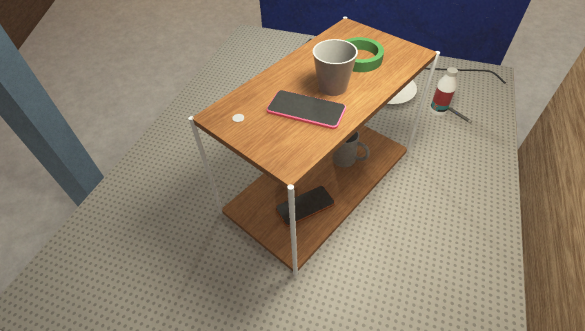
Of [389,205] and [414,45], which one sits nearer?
[414,45]

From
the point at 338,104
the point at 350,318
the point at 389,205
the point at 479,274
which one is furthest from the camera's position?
the point at 389,205

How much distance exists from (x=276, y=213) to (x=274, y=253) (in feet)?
0.36

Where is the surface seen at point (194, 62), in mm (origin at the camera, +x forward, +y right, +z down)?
(2779, -756, -793)

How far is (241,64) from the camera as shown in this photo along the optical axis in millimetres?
1374

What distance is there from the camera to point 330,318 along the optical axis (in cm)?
75.7

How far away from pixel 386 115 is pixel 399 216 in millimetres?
382

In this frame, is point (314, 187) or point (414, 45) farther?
point (314, 187)

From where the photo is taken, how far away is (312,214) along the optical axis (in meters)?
0.90

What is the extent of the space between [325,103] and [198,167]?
19.66 inches

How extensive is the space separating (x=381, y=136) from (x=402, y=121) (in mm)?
115

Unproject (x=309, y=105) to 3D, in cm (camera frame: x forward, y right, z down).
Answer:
(69.0, 3.2, -11.4)

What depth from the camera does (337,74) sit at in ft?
2.20

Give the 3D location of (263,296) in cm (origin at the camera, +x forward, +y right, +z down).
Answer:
(79.3, -6.4, 28.7)

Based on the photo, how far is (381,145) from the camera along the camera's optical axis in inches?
41.56

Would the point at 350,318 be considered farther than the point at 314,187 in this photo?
No

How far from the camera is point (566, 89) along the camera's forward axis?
125.0cm

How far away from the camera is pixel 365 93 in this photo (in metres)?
0.72

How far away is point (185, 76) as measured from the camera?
8.743ft

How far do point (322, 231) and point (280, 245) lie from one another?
108mm

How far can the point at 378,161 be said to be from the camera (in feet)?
3.34

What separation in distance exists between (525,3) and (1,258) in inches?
99.99

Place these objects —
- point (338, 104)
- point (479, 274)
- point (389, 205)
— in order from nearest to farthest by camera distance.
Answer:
point (338, 104) < point (479, 274) < point (389, 205)
